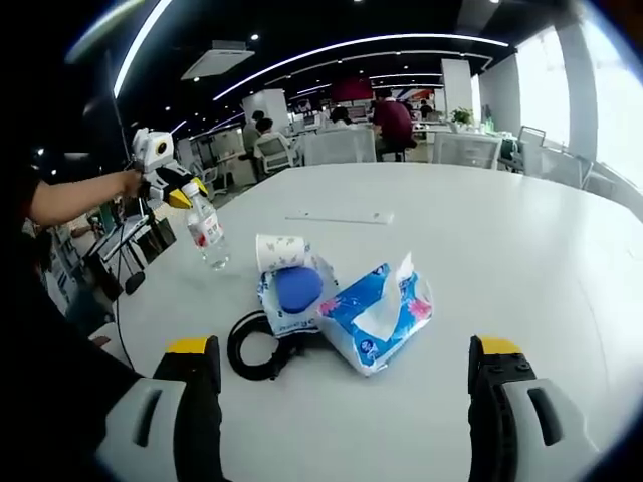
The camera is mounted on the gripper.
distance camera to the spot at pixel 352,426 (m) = 0.17
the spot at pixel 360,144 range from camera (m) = 1.21
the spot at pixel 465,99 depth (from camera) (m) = 3.38
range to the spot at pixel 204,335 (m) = 0.29
